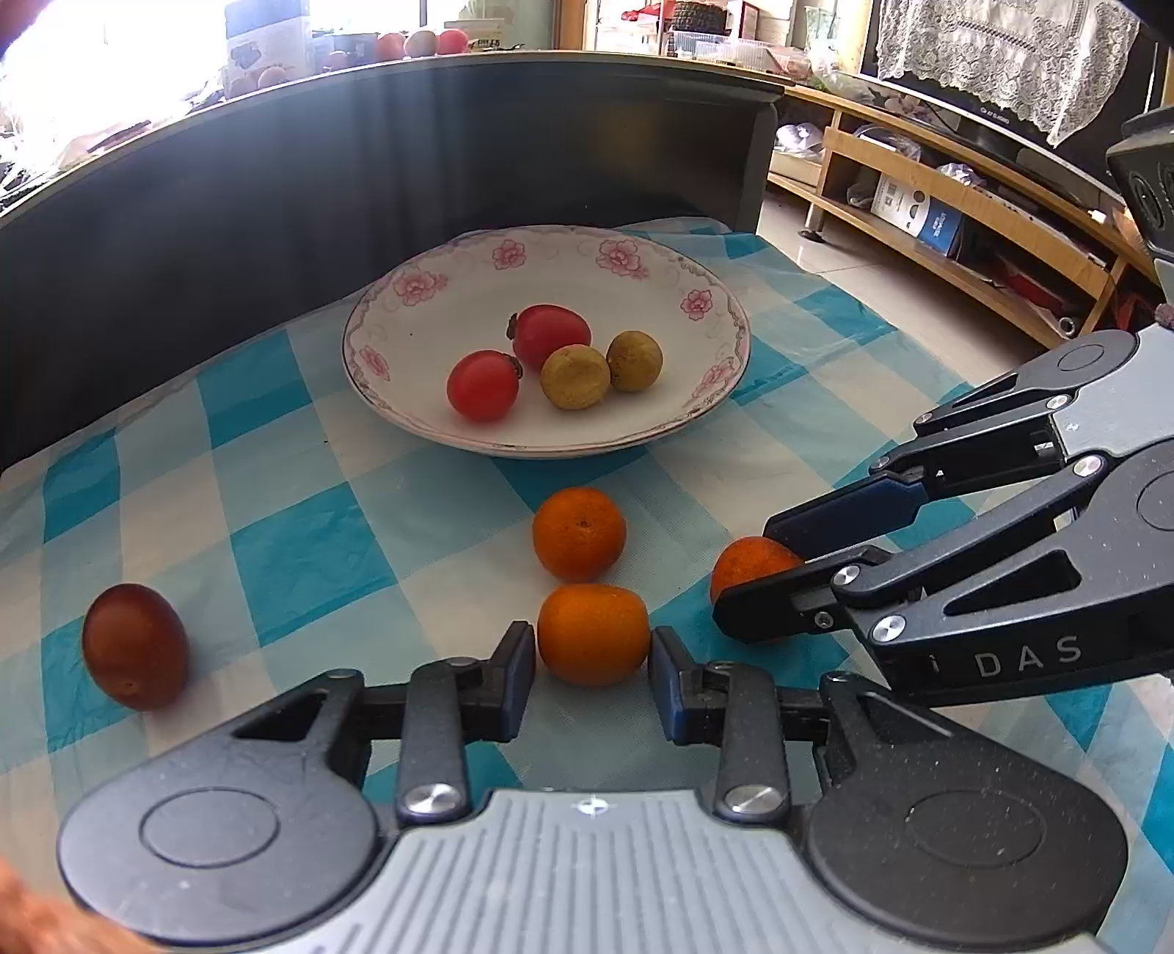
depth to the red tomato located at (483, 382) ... 20 cm.
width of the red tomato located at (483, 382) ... 3 cm.
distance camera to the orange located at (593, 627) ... 14 cm.
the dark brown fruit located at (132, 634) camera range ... 12 cm.
